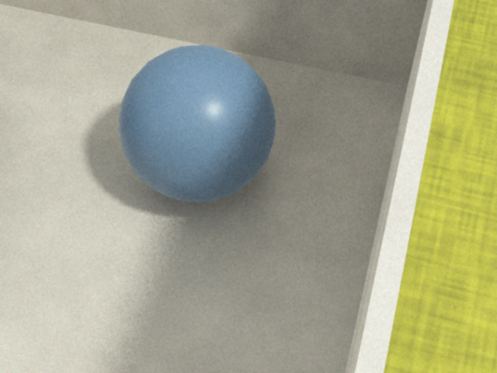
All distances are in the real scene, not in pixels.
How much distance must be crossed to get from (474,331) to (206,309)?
0.361 ft

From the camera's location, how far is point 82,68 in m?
0.444

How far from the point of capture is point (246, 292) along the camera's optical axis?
1.212 feet

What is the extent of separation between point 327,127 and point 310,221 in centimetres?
5.6

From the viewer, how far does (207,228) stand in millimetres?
388

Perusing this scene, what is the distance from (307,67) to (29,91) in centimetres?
13.8

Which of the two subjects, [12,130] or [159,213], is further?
[12,130]

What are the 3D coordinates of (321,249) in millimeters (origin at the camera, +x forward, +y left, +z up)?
(383, -31, -27)

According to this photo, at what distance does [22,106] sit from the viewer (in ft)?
1.406

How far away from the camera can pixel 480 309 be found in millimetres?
370

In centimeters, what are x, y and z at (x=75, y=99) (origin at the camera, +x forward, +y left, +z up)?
(43.2, 8.4, 4.2)

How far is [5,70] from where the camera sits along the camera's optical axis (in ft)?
1.453

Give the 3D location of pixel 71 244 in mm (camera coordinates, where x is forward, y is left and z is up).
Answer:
(382, 76, -25)

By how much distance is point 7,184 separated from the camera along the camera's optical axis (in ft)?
1.314

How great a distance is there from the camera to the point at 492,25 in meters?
0.473

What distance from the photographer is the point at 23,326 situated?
1.175 feet

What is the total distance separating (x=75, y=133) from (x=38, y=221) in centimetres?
5.1

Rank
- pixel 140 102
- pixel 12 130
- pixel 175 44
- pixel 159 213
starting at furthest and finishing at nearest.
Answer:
pixel 175 44 > pixel 12 130 > pixel 159 213 > pixel 140 102

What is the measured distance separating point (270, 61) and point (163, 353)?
168 mm

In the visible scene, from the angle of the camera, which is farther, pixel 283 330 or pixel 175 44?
pixel 175 44

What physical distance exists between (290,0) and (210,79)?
0.285ft

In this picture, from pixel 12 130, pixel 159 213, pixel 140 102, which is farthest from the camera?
pixel 12 130
